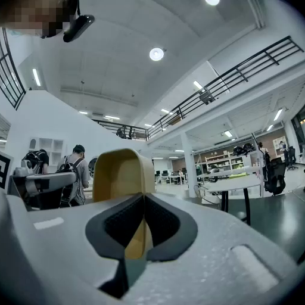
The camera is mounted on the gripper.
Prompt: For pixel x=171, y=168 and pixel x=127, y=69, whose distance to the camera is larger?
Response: Pixel x=171, y=168.

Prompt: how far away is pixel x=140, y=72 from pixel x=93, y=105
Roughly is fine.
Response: 13 ft.

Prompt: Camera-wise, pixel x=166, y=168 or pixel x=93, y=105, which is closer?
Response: Pixel x=93, y=105.

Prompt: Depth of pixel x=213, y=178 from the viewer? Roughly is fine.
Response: 19 ft.

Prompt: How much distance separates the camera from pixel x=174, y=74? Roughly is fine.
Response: 11 ft.

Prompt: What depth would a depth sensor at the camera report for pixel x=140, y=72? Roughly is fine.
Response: 12 ft.

